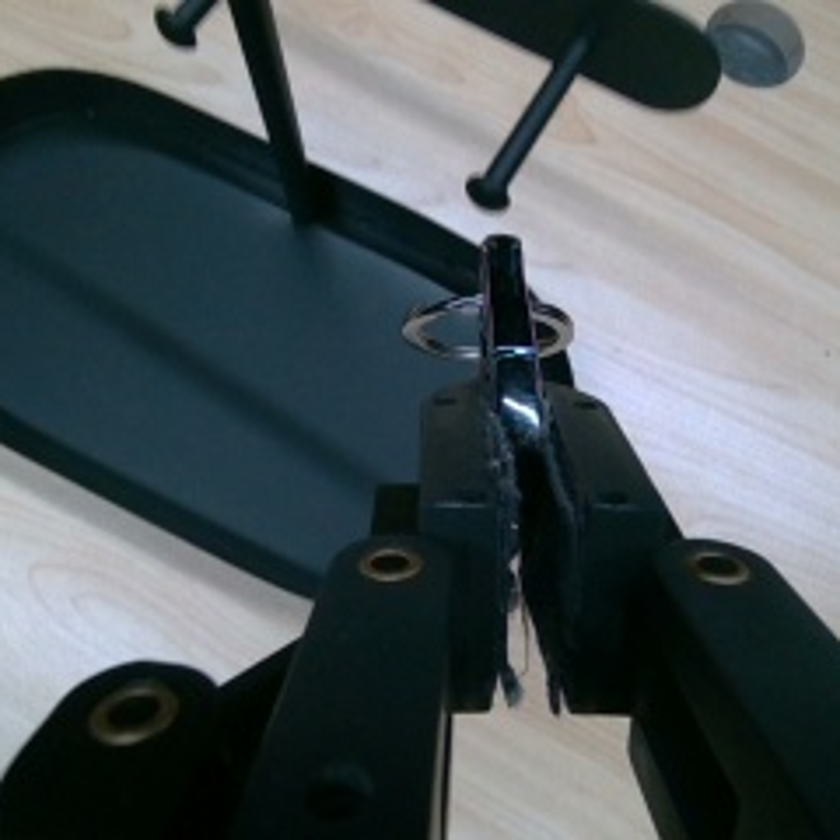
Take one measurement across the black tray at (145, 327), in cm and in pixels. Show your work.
Physical size ≈ 16.2 cm
Opposite edges: (69, 478), (241, 133)
Size in the image = √((241 − 69)² + (478 − 133)²) = 385 px
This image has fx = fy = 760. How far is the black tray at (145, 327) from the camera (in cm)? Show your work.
Depth = focal length × physical size ÷ size in the image = 760 × 16.2 ÷ 385 = 32.0 cm
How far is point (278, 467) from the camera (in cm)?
31.0
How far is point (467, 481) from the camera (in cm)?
8.3
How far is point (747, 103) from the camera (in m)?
0.36
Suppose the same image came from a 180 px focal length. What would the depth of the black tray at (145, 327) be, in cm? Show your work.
Depth = focal length × physical size ÷ size in the image = 180 × 16.2 ÷ 385 = 7.6 cm
